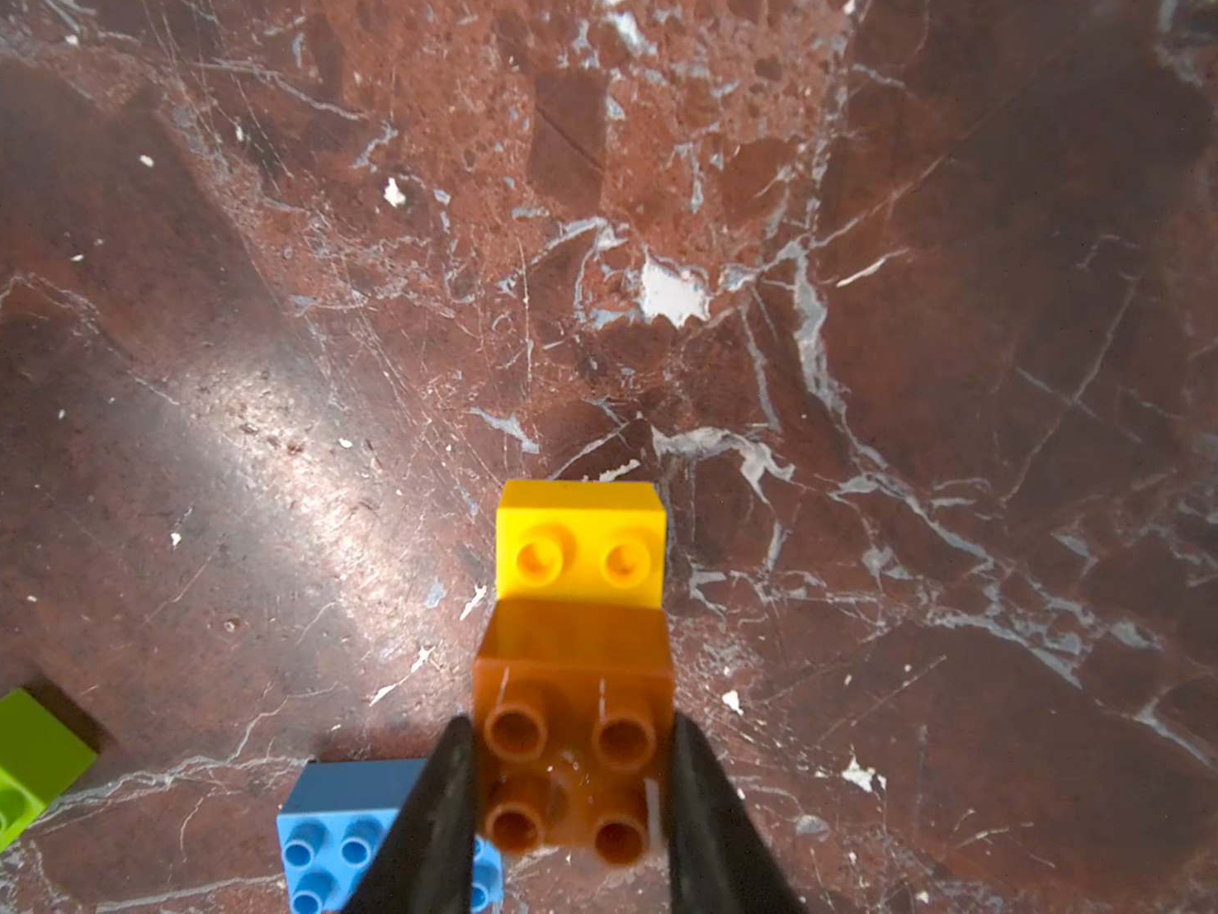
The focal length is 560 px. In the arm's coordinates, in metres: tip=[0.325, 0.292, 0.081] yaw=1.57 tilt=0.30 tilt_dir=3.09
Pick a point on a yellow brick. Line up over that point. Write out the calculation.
Yellow brick: at (579, 542)
Going straight down, the gripper lands at: (571, 740)
Offset right in the image ≈ 0.001 m
Offset up in the image ≈ 0.027 m
Image right, in the arm's axes = (cos(yaw), sin(yaw)) = (cos(1.57), sin(1.57)) = (0.001, 1.000)
Image up, in the arm's axes = (-sin(yaw), cos(yaw)) = (-1.000, 0.001)
Move = offset right · image right + offset up · image up = 0.001 · (0.001, 1.000) + 0.027 · (-1.000, 0.001) = (-0.027, 0.001) m
New position = tip + move = (0.325, 0.292) + (-0.027, 0.001) = (0.298, 0.293) m
Distance to move = √((-0.027)² + 0.001²) = 0.027 m
Lined up before the move (within 0.02 m)? 0.027 ≥ 0.02, so no
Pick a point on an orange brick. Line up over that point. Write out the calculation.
Orange brick: at (573, 661)
Going straight down, the gripper lands at: (571, 740)
Offset right in the image ≈ 0.000 m
Offset up in the image ≈ 0.017 m
Image right, in the arm's axes = (cos(yaw), sin(yaw)) = (cos(1.57), sin(1.57)) = (0.001, 1.000)
Image up, in the arm's axes = (-sin(yaw), cos(yaw)) = (-1.000, 0.001)
Move = offset right · image right + offset up · image up = 0.000 · (0.001, 1.000) + 0.017 · (-1.000, 0.001) = (-0.017, 0.000) m
New position = tip + move = (0.325, 0.292) + (-0.017, 0.000) = (0.308, 0.292) m
Distance to move = √((-0.017)² + 0.000²) = 0.017 m
Lined up before the move (within 0.02 m)? 0.017 < 0.02, so yes
